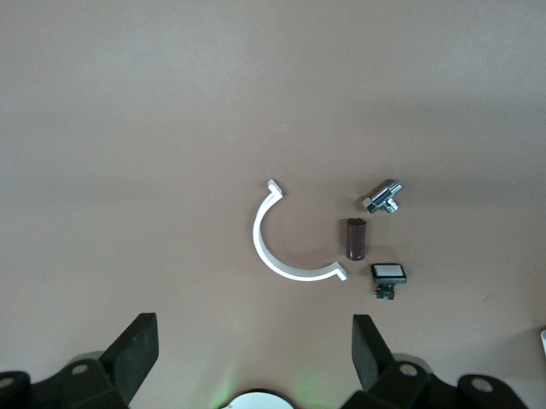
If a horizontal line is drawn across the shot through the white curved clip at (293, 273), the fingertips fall below it.
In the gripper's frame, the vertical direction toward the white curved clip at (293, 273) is down.
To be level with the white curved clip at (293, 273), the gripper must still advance 37.5 centimetres.
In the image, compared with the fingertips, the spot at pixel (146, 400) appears lower.
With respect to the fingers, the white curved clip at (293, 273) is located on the right.
